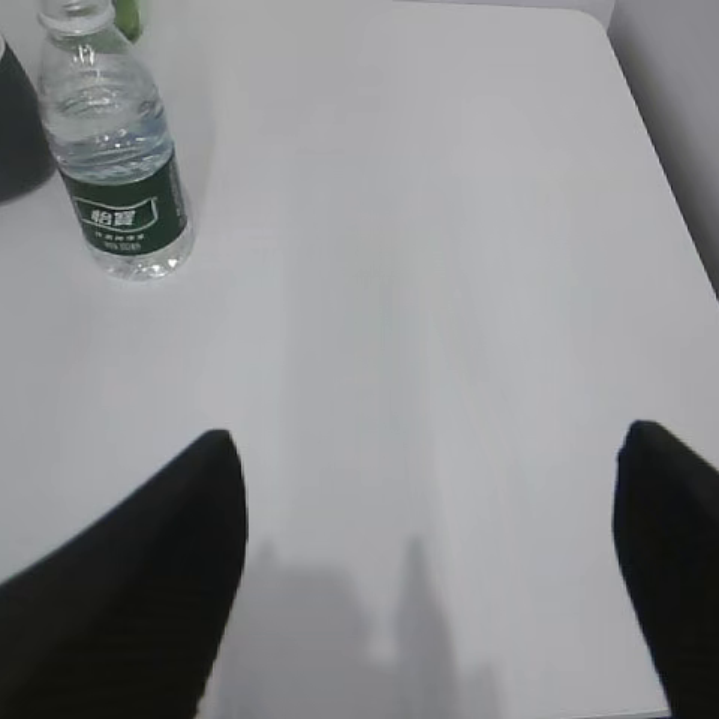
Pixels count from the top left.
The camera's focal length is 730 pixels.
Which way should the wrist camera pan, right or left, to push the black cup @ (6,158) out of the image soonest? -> right
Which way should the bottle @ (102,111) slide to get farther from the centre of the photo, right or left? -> left
